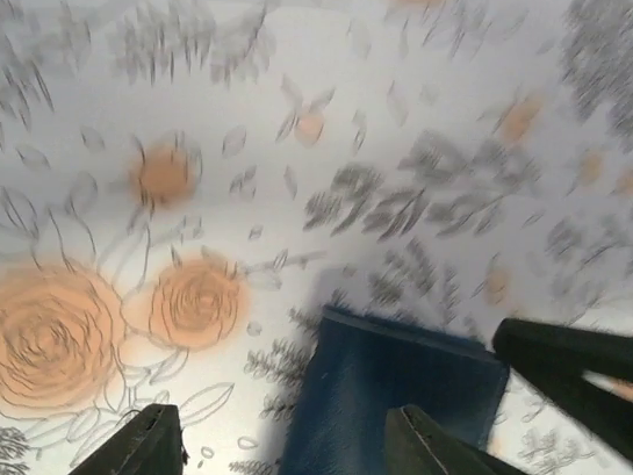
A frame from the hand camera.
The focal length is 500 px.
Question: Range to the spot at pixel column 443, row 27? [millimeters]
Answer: Roughly 182 millimeters from the viewpoint.

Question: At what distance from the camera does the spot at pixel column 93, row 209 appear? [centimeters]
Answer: Looks like 13.1 centimeters.

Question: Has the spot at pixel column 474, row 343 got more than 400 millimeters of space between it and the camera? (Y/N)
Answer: N.

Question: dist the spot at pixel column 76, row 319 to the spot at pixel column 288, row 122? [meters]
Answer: Around 0.085 meters.

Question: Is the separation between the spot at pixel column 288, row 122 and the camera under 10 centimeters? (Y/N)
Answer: N.

